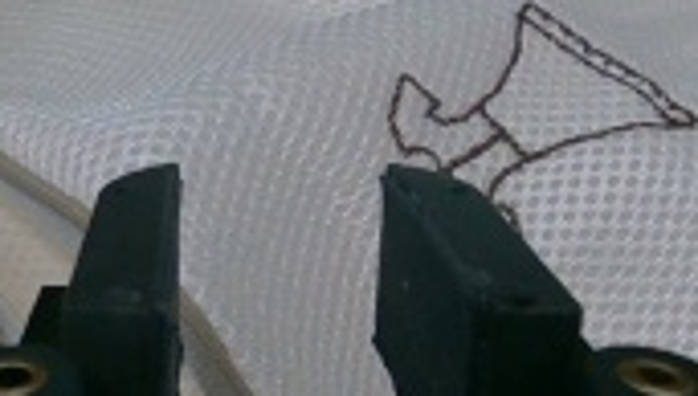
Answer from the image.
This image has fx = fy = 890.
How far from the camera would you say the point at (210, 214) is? roughly 17.2 centimetres
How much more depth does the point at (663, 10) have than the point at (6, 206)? roughly 8.3 centimetres
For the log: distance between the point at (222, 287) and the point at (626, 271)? roughly 9.8 centimetres
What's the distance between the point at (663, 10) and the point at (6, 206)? roughly 21.2 centimetres
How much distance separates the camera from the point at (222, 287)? roughly 16.4 centimetres
